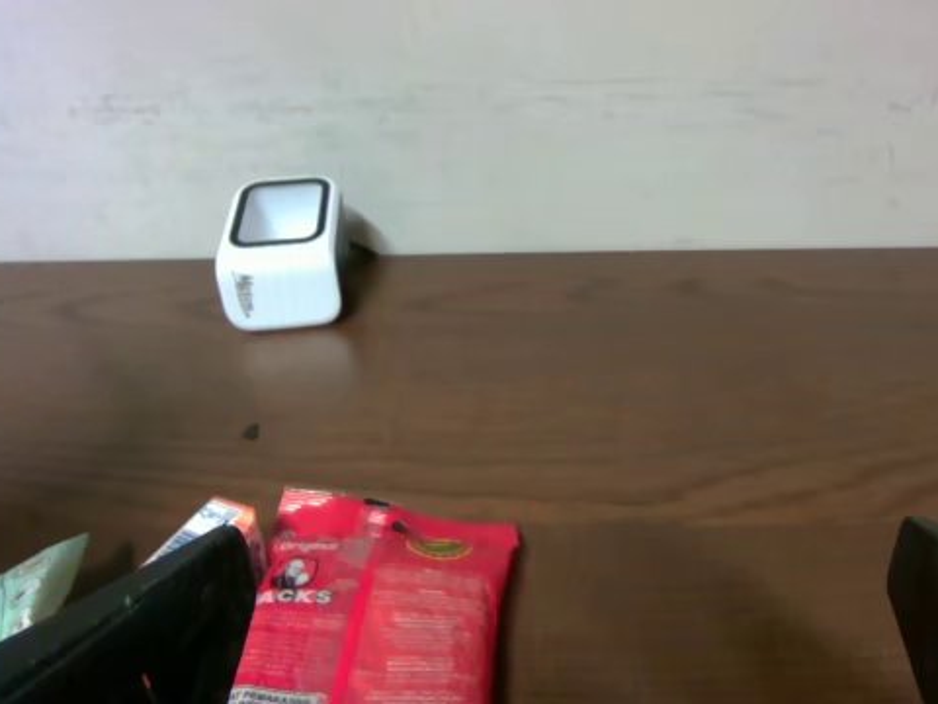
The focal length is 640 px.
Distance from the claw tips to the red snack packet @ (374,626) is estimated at 167 mm.
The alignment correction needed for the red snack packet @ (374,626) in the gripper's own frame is 69 mm left and 118 mm down.
